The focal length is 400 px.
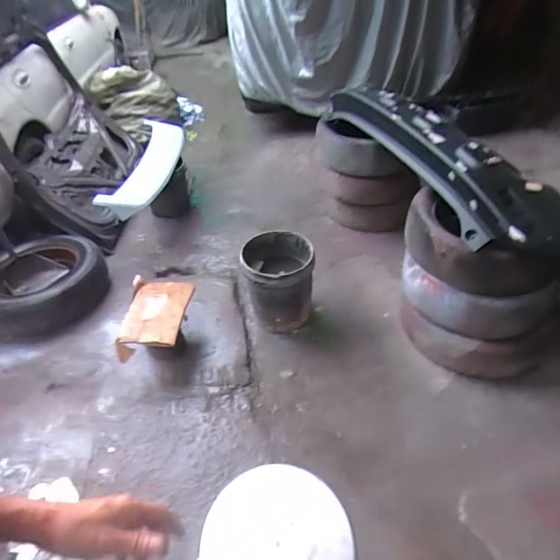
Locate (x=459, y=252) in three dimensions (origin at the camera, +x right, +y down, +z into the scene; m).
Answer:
(0.587, -0.090, 1.325)

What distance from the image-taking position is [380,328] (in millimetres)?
1770

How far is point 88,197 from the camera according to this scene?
217.9cm

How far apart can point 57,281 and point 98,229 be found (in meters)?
0.347

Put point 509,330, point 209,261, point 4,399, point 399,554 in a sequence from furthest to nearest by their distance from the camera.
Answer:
1. point 209,261
2. point 4,399
3. point 509,330
4. point 399,554

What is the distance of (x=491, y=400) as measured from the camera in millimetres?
1461

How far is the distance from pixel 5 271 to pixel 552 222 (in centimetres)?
220.7

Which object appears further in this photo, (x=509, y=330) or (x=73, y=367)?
(x=73, y=367)

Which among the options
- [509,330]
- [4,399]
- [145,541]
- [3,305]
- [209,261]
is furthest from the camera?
[209,261]

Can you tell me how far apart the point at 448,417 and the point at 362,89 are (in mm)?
1508

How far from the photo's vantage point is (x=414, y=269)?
1513mm

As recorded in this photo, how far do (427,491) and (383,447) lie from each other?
18.2 centimetres

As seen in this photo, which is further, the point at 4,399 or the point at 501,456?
the point at 4,399

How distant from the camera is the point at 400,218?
6.841ft

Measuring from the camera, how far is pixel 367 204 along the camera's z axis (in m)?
2.100

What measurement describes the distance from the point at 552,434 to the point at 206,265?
165.7 cm

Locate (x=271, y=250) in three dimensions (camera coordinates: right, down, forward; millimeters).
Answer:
(-36, -128, 1770)

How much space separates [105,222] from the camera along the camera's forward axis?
6.950 feet

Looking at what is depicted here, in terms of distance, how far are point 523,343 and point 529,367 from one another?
0.106m

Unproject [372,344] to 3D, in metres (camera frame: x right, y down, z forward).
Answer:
(0.393, 0.275, 1.725)

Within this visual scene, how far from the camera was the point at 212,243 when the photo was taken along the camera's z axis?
2.305 m

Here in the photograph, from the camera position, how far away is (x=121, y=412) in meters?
1.452

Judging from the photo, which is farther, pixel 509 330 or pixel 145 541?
pixel 509 330
